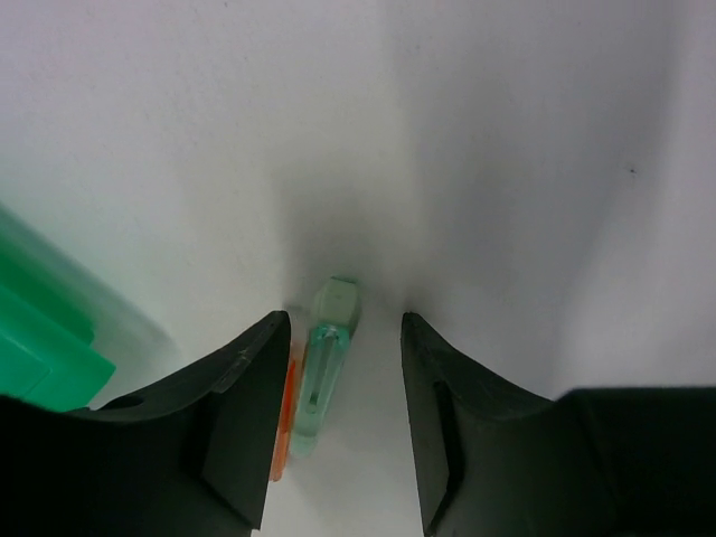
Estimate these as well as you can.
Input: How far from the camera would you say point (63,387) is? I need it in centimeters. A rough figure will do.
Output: 14 cm or so.
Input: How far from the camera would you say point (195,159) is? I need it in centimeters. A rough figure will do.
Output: 13 cm or so.
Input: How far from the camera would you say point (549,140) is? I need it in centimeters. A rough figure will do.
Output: 11 cm or so.
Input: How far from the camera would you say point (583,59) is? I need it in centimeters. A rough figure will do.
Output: 10 cm or so.
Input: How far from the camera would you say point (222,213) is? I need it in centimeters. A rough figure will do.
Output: 14 cm or so.
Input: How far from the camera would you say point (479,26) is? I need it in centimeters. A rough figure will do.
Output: 10 cm or so.
